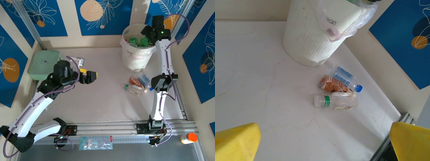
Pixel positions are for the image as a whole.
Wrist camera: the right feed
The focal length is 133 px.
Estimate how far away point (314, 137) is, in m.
0.413
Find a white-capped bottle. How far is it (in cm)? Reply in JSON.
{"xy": [337, 101], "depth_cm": 47.2}
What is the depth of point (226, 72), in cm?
39.6
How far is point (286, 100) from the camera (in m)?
0.435
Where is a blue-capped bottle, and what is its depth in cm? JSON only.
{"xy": [346, 76], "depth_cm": 55.3}
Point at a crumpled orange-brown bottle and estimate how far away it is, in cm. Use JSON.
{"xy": [334, 84], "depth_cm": 49.5}
